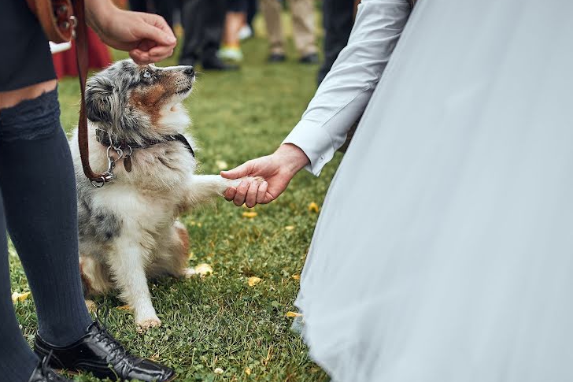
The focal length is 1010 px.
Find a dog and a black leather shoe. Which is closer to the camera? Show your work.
Dog: at (138, 183), depth ≈ 198.8 cm
Black leather shoe: at (104, 357), depth ≈ 165.7 cm
Comparison: 165.7 < 198.8
Closer to the camera: black leather shoe
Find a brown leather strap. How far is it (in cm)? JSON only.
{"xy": [83, 75], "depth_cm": 150.4}
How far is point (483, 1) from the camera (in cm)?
139.1
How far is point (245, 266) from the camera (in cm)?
216.5
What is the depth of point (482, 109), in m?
1.37
